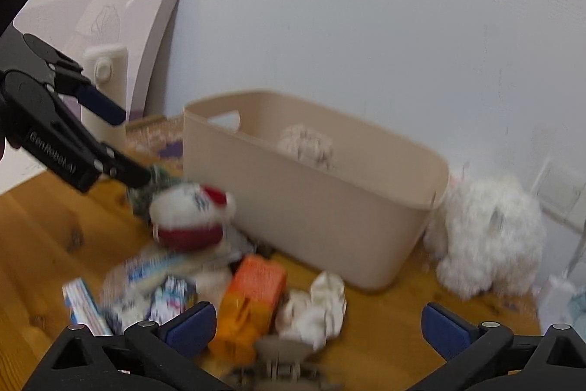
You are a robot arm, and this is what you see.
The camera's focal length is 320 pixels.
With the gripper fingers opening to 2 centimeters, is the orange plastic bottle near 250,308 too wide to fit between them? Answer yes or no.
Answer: yes
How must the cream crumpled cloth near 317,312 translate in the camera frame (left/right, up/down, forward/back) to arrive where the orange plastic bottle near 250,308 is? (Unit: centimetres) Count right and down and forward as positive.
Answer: -4.8, -0.7, -1.8
